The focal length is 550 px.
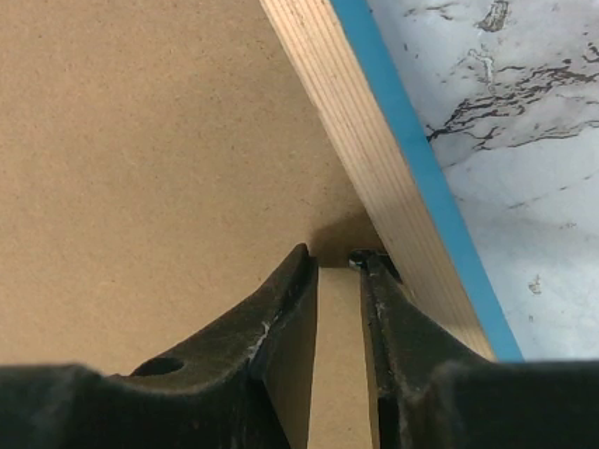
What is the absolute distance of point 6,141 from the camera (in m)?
0.177

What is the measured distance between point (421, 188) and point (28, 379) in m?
0.102

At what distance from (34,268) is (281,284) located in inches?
4.98

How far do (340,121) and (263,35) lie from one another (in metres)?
0.029

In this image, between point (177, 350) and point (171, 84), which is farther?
point (171, 84)

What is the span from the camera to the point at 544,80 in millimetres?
116

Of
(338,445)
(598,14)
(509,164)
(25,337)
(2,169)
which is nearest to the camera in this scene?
(598,14)

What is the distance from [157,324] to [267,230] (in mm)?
65

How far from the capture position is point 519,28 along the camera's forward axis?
113 mm

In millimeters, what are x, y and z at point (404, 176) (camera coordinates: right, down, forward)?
(24, -11, 123)

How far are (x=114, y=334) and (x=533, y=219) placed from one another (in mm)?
156

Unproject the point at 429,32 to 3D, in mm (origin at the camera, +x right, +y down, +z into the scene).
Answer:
(30, -43, 120)

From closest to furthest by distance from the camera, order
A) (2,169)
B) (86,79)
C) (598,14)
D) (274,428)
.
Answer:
(274,428), (598,14), (86,79), (2,169)

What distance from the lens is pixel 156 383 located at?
2.76 inches

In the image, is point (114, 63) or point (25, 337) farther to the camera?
point (25, 337)

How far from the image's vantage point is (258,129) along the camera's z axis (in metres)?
0.145

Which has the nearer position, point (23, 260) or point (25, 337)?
point (23, 260)

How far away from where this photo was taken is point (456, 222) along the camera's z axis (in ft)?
0.454

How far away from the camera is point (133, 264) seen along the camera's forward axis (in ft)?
0.620

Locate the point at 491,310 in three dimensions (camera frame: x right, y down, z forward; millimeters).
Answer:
(52, 24, 146)

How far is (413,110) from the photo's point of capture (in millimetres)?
130

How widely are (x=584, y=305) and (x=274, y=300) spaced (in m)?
0.090

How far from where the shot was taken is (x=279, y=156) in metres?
0.147
